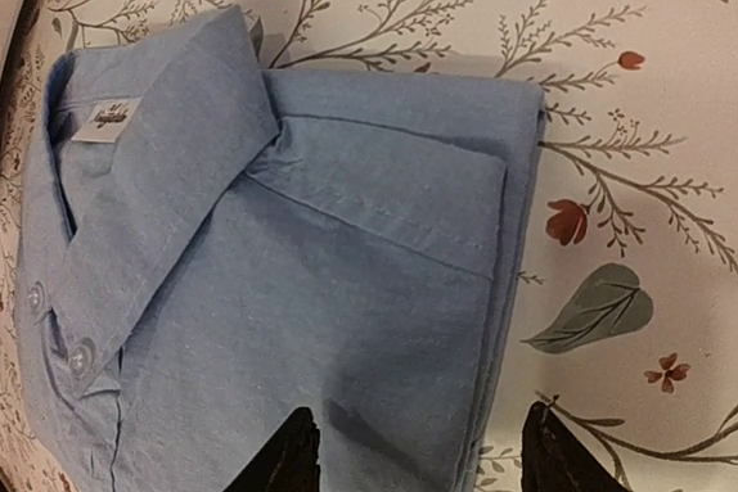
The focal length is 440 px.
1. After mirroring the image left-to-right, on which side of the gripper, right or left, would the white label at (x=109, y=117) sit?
right
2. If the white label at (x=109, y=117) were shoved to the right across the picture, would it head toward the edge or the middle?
the middle
